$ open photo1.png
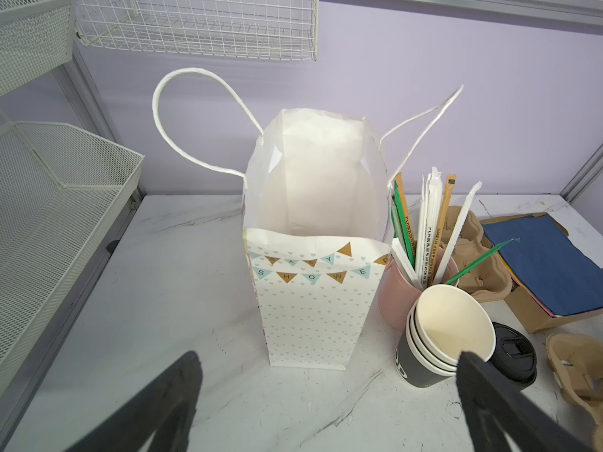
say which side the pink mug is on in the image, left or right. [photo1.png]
right
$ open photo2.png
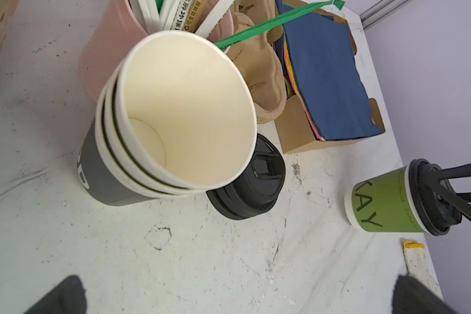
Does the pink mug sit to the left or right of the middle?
left
